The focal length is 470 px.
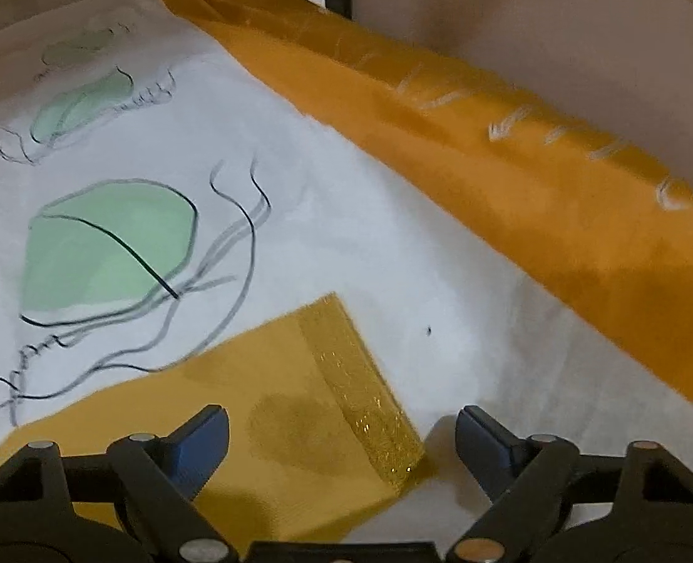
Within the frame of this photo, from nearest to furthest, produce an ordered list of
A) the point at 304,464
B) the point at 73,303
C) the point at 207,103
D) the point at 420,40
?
1. the point at 304,464
2. the point at 73,303
3. the point at 207,103
4. the point at 420,40

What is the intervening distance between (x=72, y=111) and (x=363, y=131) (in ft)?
0.95

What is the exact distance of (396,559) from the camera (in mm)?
55

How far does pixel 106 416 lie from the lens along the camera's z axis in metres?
0.15

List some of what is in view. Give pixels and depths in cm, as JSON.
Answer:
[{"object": "sleeve", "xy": [275, 397], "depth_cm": 15.2}, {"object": "glittery cuff", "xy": [364, 397], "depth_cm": 15.0}]

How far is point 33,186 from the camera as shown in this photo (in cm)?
27.1

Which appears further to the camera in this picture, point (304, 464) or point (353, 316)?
point (353, 316)

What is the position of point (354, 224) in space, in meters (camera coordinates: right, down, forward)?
(0.003, -0.025, 0.206)

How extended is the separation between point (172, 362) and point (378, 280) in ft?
0.28

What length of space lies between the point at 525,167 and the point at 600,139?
89 millimetres

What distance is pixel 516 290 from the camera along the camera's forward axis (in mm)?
161

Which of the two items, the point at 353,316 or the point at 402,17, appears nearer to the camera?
the point at 353,316

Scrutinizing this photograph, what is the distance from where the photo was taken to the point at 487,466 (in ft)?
0.33

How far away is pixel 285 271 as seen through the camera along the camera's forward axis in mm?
189

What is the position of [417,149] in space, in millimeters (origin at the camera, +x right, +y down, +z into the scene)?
(36, -67, 229)

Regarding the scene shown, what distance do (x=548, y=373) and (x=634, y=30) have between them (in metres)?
0.25

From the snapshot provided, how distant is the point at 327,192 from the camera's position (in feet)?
0.73

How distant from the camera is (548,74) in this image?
1.006 feet
